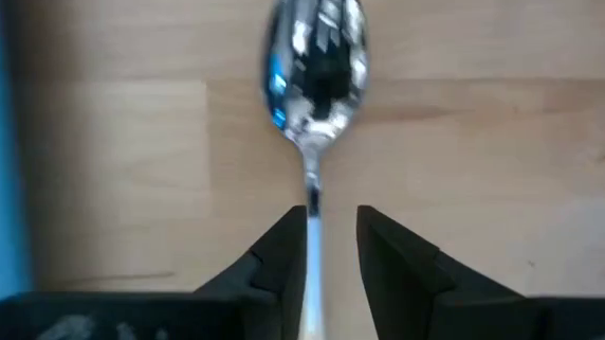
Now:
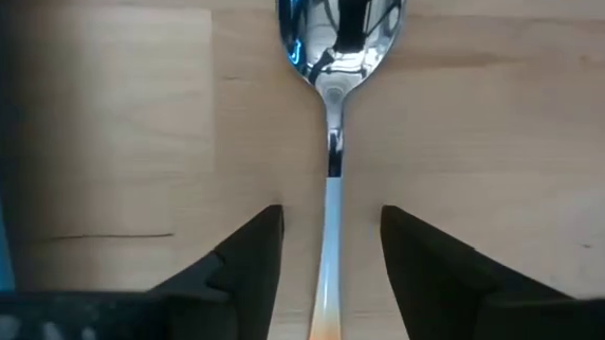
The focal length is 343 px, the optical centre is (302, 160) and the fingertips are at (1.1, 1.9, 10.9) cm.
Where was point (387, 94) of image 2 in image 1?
[356, 145]
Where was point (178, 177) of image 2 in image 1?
[178, 222]
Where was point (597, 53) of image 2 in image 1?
[525, 105]
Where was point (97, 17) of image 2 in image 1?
[107, 90]
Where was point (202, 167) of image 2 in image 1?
[200, 213]
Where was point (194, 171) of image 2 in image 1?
[192, 216]
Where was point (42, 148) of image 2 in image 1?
[60, 202]
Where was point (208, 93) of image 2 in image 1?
[204, 150]
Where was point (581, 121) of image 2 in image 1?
[518, 160]
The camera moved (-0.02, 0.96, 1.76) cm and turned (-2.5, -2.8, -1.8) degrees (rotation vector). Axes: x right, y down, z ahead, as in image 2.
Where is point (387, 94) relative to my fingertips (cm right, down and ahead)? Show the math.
Match in image 1: (356, 145)
Lens distortion: small
Without the rotation = (356, 145) rotated by (2.5, 2.8, 1.8) degrees = (374, 132)
Disparity in y = 132 - 94 = 38 px
Pixels from centre = 132 - 160 = -28 px
Depth = (focal length × move down - pixels from centre × move ahead) / disparity = (343 × 0.96 - (-28) × 1.76) / 38 = (329.28 - (-49.28)) / 38 = 378.56 / 38 = 10.0 cm
Right of the camera = (x - centre x) × depth / focal length = (387 - 302) × 10.0 / 343 = 2.5 cm
Down from the camera = (y - centre y) × depth / focal length = (94 - 160) × 10.0 / 343 = -1.9 cm
From the fingertips = (right, down, depth) - fingertips = (2.5, -1.9, 10.0) - (1.1, 1.9, 10.9) = (1.4, -3.8, -0.9) cm
Would closing now pinch that exact spot? no
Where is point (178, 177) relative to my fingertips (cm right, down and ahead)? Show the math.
Match in image 1: (178, 222)
Lens distortion: small
Without the rotation = (178, 222) rotated by (2.5, 2.8, 1.8) degrees = (196, 202)
Disparity in y = 202 - 177 = 25 px
Pixels from centre = 202 - 160 = 42 px
Depth = (focal length × move down - pixels from centre × move ahead) / disparity = (343 × 0.96 - 42 × 1.76) / 25 = (329.28 - 73.92) / 25 = 255.36 / 25 = 10.2 cm
Right of the camera = (x - centre x) × depth / focal length = (178 - 302) × 10.2 / 343 = -3.7 cm
Down from the camera = (y - centre y) × depth / focal length = (177 - 160) × 10.2 / 343 = 0.5 cm
From the fingertips = (right, down, depth) - fingertips = (-3.7, 0.5, 10.2) - (1.1, 1.9, 10.9) = (-4.8, -1.4, -0.7) cm
Would closing now pinch that exact spot? maybe
